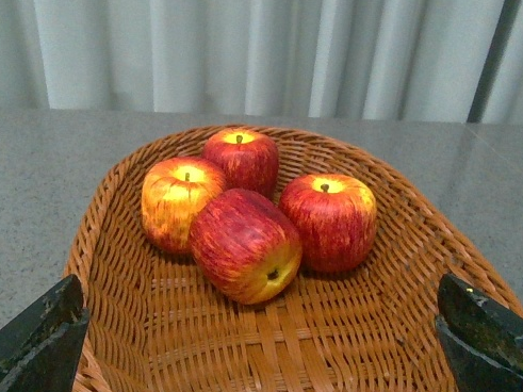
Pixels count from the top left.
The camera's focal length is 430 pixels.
The move that takes the tool tip to the wicker basket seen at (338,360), in its own frame, is 3 inches right, 6 inches down and 4 inches forward.
The forward offset of the apple seen at (246,244) from the gripper's fingertips along the gripper's pointing direction is 5 inches.
